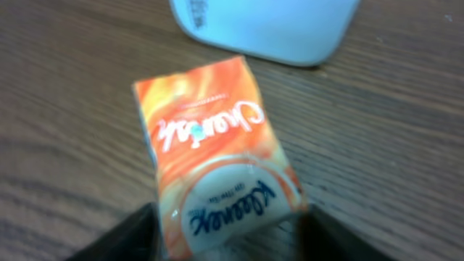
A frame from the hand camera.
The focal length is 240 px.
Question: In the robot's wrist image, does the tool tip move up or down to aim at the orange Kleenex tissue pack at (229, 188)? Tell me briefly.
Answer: In the picture, up.

